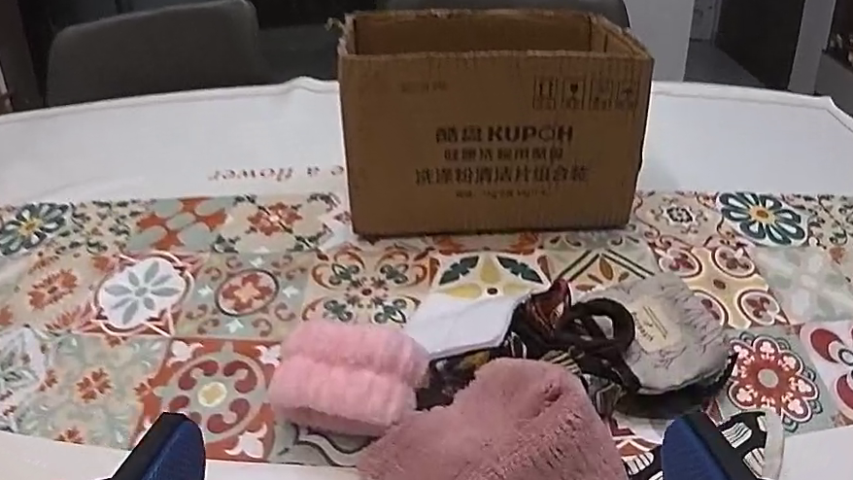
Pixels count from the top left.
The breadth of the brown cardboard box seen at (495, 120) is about 226 mm.
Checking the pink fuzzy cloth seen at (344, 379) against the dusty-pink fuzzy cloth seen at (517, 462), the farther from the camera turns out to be the pink fuzzy cloth.
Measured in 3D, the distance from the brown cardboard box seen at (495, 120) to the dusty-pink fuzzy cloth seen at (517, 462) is 251 mm.
